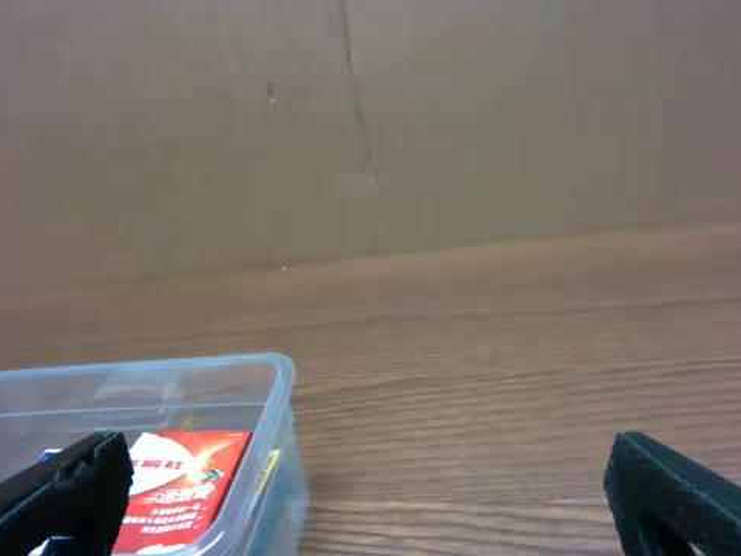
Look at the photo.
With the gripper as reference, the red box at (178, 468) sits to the left.
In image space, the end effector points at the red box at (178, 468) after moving down.
